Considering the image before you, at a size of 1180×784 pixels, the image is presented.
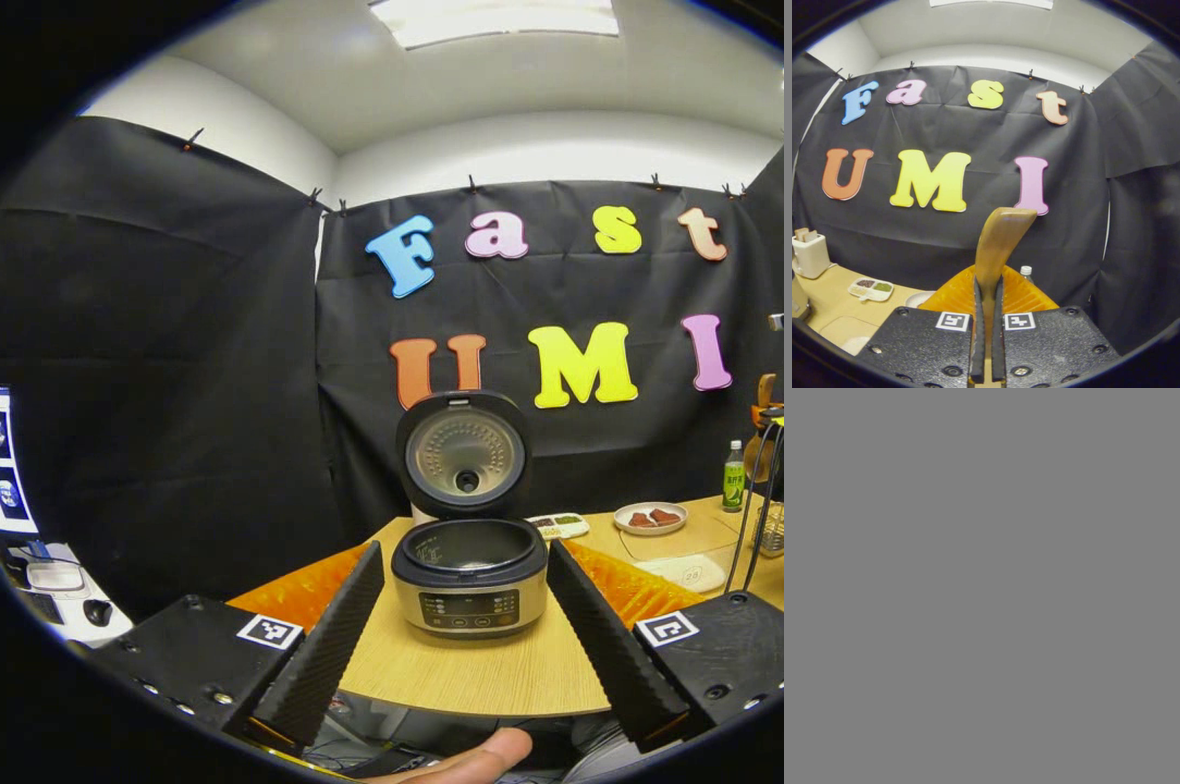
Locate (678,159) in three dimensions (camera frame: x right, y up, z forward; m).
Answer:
(1.124, 1.185, 0.773)

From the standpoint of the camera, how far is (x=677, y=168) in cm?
78.3

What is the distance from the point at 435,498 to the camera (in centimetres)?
55.4

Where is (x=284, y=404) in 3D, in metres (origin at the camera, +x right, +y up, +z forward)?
(-0.336, -0.042, 1.036)

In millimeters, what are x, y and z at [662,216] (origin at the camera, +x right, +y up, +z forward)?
(915, 744, 812)

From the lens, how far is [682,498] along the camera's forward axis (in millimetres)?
756

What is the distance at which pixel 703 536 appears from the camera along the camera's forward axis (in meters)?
0.429

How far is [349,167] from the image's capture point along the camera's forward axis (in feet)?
5.345

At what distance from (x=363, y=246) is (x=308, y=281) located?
0.826ft

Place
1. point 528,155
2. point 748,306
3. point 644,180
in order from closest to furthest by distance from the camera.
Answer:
point 748,306
point 644,180
point 528,155

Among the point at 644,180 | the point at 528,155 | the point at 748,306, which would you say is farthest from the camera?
the point at 528,155

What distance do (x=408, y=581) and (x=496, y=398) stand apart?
315 millimetres

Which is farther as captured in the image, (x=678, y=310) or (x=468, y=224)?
(x=468, y=224)

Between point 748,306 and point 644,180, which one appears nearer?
point 748,306

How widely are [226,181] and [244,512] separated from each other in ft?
3.675

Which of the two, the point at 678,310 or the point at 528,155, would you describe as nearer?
the point at 678,310

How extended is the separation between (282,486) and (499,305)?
915mm

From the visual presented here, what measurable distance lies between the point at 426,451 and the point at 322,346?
749mm

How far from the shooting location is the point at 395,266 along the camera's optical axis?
1141mm

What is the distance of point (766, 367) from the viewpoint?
0.618m

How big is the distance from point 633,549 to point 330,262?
1345 millimetres

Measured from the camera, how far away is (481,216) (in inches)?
41.73

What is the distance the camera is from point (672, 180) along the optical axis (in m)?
0.798
